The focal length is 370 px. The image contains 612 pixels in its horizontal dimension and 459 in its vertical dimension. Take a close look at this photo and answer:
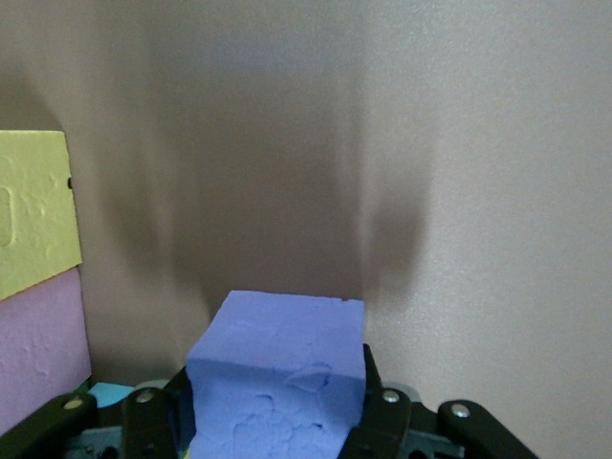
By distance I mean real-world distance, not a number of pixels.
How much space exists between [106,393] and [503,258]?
0.669ft

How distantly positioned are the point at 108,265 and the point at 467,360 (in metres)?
0.175

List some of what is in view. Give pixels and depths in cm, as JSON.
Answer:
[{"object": "purple block", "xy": [279, 382], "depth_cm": 11.7}]

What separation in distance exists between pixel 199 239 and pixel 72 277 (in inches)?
2.65

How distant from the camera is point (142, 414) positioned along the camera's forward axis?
0.102 m

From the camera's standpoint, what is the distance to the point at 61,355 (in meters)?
0.173

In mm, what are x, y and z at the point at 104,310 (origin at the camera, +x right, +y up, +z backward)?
(-102, -38, -185)

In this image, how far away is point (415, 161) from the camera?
0.493 feet

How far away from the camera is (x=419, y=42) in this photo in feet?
0.456

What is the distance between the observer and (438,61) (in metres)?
0.140

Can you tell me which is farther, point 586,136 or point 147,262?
point 147,262

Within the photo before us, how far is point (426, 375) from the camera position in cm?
17.4

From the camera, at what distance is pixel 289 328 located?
140 millimetres

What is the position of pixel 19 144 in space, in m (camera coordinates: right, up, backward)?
(-0.112, 0.034, -0.142)

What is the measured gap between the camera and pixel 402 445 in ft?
0.288

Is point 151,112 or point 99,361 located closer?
point 151,112

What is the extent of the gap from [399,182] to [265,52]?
75mm

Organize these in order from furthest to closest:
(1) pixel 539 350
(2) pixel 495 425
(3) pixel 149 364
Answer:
(3) pixel 149 364 > (1) pixel 539 350 > (2) pixel 495 425
